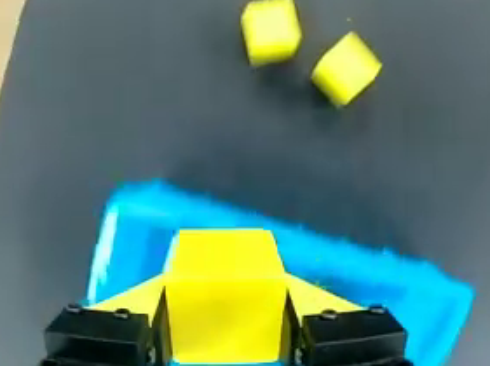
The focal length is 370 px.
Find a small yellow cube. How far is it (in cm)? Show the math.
Position in the image: (349, 67)
Opposite edges: (327, 52), (363, 88)
Apparent size = √((363 − 327)² + (88 − 52)²) = 51 px
Real size ≈ 3.2 cm
Distance from the camera = focal length × real size ÷ apparent size = 370 × 3.2 ÷ 51 = 23.2 cm
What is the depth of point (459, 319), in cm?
17.1
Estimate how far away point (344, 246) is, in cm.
22.8
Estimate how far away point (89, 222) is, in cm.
27.3
